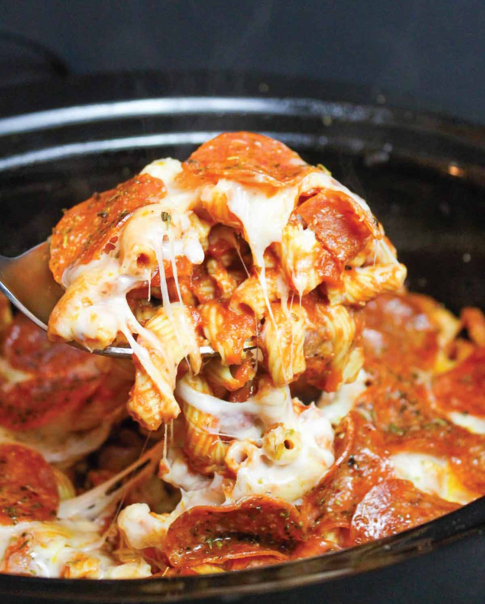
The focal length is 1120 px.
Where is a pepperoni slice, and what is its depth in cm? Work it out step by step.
Location: (233, 531)
Opposite edges: (164, 545), (299, 520)
Size in the image = √((299 - 164)² + (545 - 520)²) = 137 px
Real size ≈ 3.8 cm
Distance from the camera = focal length × real size / size in the image = 1120 × 3.8 / 137 = 31.1 cm
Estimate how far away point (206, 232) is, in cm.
30.6
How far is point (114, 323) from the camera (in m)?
0.29
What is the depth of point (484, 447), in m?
0.34
